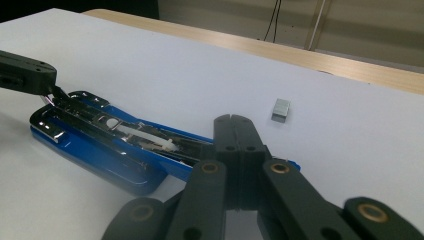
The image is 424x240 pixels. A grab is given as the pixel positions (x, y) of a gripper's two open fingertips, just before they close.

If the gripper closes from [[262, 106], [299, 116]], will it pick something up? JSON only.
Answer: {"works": true}

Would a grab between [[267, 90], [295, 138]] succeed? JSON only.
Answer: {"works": true}

